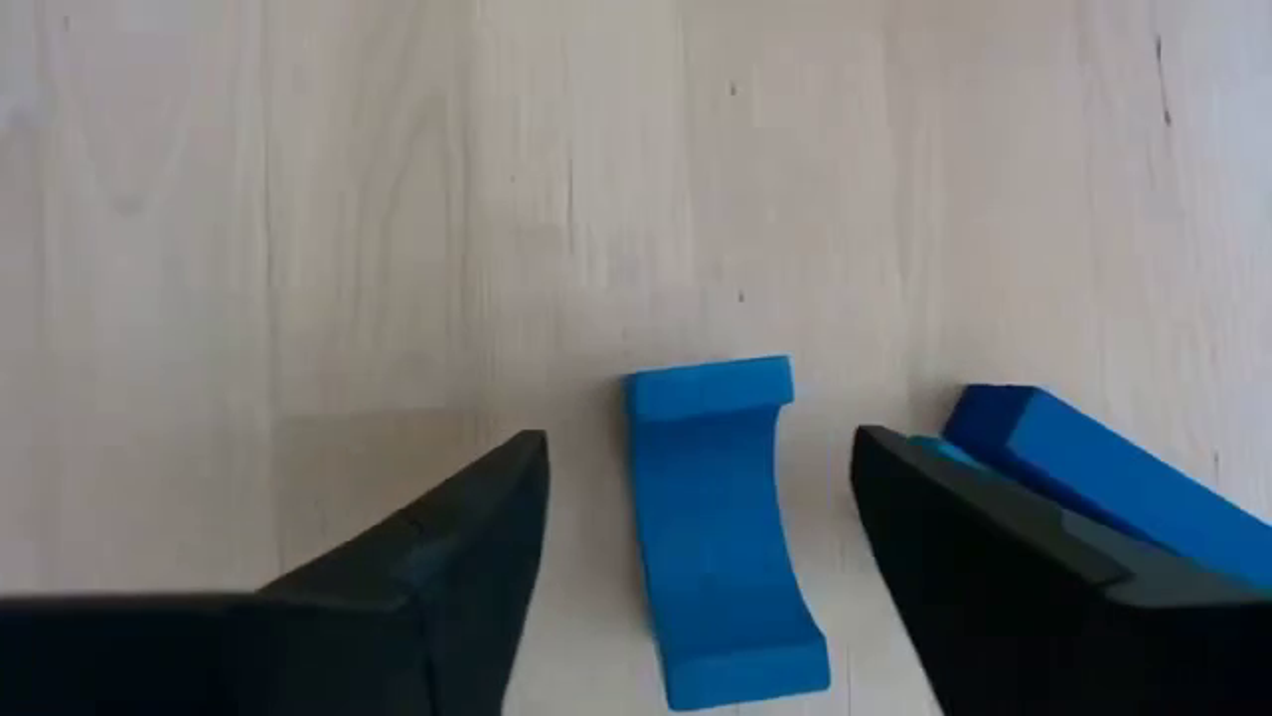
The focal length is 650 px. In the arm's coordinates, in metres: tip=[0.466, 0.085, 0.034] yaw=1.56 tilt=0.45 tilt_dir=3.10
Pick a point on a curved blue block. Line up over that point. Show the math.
Curved blue block: pixel (720, 526)
Spot straight below the gripper: (682, 459)
Offset right in the picture ≈ 0.007 m
Offset up in the picture ≈ -0.013 m
Picture right, in the arm's axes = (cos(yaw), sin(yaw)) = (cos(1.56), sin(1.56)) = (0.011, 1.000)
Picture up, in the arm's axes = (-sin(yaw), cos(yaw)) = (-1.000, 0.011)
Move = offset right × picture right + offset up × picture up = 0.007 × (0.011, 1.000) + (-0.013) × (-1.000, 0.011) = (0.013, 0.007) m
New position = tip + move = (0.466, 0.085) + (0.013, 0.007) = (0.479, 0.092) m
Length of the move = √(0.013² + 0.007²) = 0.015 m
Lined up before moving (within 0.02 m)? 0.015 < 0.02, so yes
